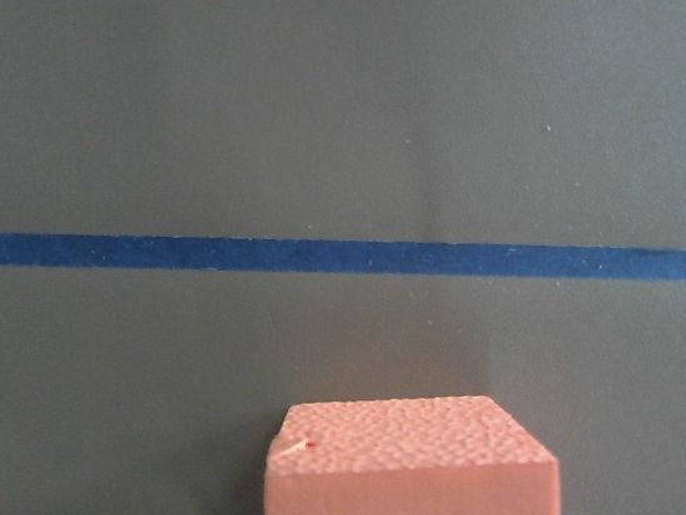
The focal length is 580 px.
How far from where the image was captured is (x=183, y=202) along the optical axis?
0.174 meters

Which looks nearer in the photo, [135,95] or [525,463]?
[525,463]

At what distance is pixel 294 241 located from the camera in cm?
17.3

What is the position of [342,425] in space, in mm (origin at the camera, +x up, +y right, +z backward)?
(-42, 0, -146)

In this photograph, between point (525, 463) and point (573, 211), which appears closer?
point (525, 463)

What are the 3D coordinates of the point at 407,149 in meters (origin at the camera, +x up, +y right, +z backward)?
(0.033, 0.019, -0.173)

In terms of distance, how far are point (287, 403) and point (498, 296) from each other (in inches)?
2.75

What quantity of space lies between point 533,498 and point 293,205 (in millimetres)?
101

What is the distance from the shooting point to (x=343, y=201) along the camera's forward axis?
17.3 cm

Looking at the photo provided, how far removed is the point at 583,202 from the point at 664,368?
55 millimetres

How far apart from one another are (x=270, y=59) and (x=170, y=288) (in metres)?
0.075

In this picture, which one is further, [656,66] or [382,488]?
[656,66]

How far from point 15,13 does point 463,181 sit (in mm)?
145

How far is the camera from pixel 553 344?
0.171 metres

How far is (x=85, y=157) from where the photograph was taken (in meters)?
0.175

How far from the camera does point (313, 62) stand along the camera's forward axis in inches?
6.87

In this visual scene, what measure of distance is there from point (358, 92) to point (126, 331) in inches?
3.88

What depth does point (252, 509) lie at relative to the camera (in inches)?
6.71

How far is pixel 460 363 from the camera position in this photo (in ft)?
0.562

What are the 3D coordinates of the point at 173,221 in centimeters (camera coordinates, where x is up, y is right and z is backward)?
(1.1, -5.0, -17.4)

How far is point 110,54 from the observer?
176 millimetres
